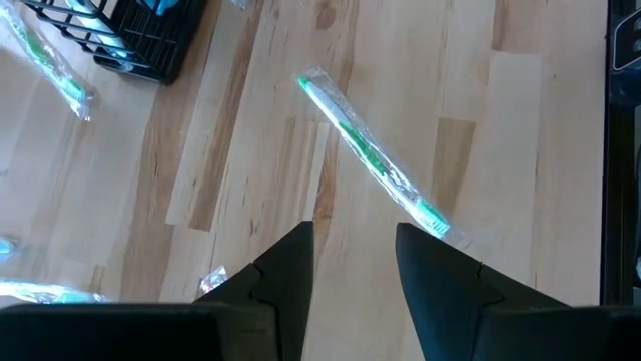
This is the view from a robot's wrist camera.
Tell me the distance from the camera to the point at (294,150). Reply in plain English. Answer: Close to 29.0 cm.
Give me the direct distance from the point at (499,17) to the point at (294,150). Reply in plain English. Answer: Close to 22.3 cm.
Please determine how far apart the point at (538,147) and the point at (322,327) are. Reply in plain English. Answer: About 23.1 cm.
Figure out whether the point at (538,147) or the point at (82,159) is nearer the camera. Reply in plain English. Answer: I'd say the point at (538,147).
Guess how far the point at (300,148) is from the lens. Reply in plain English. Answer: Approximately 29.0 cm.
